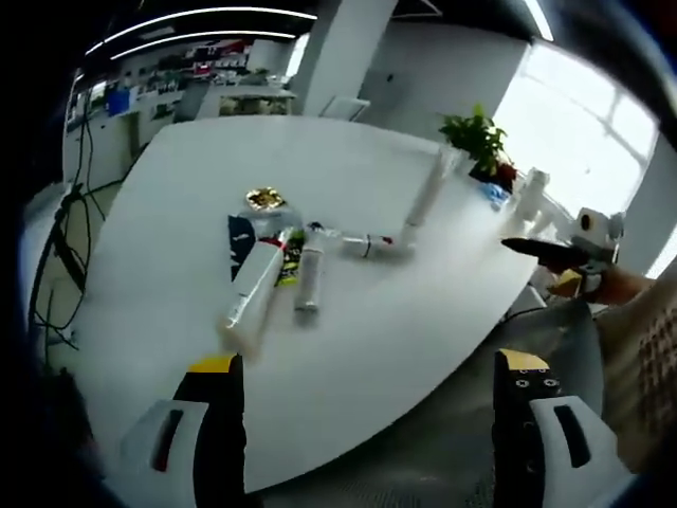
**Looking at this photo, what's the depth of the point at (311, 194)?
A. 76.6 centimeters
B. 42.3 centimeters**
B

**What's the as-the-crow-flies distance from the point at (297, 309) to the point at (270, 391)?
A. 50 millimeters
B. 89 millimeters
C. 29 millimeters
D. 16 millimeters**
B

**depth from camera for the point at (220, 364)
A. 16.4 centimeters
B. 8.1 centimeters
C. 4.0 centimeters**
B

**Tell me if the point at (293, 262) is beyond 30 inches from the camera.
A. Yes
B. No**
B

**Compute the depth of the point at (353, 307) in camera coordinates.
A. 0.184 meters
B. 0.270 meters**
B

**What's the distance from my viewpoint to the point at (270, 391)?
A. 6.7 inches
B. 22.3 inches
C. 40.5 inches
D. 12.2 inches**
A

